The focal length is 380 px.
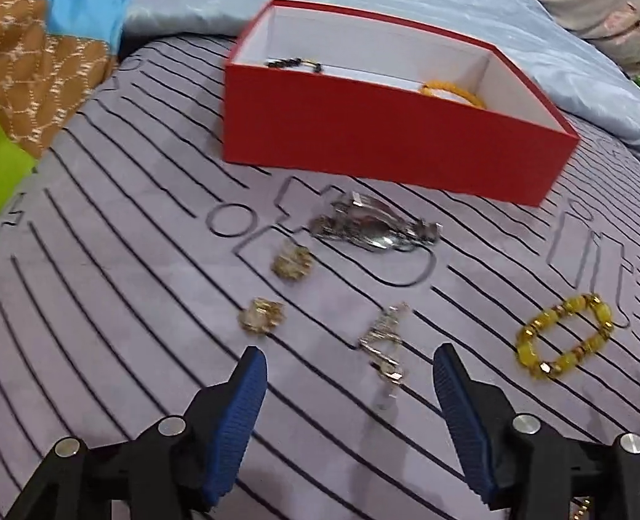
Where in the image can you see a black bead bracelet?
[295,63]

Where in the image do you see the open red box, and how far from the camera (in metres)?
[397,143], 0.210 metres

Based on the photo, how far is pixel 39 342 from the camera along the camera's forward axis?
13.2 cm

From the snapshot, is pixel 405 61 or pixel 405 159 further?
pixel 405 61

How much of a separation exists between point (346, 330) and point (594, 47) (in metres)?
1.370

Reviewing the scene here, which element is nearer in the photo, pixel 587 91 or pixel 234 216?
pixel 234 216

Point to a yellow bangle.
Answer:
[452, 89]

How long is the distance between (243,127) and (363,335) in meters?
0.131

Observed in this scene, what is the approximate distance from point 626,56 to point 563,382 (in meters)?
1.349

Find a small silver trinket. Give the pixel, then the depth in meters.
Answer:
[384,346], 0.164 meters

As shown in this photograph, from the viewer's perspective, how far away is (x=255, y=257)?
0.183 meters

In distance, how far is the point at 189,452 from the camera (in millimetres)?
71

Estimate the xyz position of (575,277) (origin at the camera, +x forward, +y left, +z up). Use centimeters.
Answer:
(20.9, -16.8, -1.3)

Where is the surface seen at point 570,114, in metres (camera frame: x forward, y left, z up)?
(0.409, -0.340, 0.201)

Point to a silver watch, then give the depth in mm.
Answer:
[378,229], 204 mm

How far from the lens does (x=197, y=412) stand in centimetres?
8.3

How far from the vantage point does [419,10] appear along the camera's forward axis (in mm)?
456

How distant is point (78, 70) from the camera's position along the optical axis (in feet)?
0.935

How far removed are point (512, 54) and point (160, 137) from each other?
44.4 cm

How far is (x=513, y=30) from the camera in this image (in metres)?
0.555

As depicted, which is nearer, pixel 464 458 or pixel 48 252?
pixel 464 458

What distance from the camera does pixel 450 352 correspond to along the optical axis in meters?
0.108
